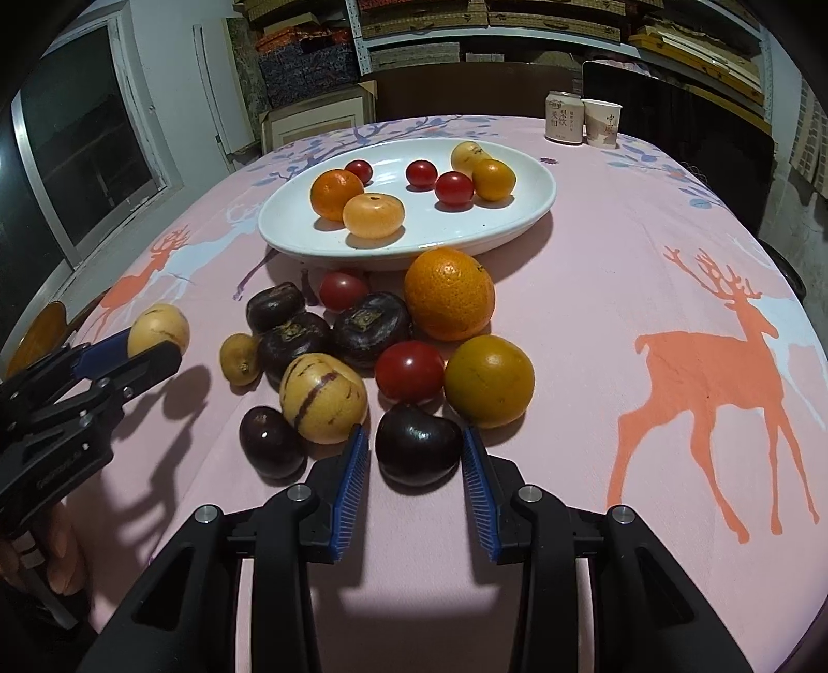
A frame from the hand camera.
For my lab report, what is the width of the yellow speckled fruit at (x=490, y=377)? 0.036 m.
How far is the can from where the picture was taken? 0.348 m.
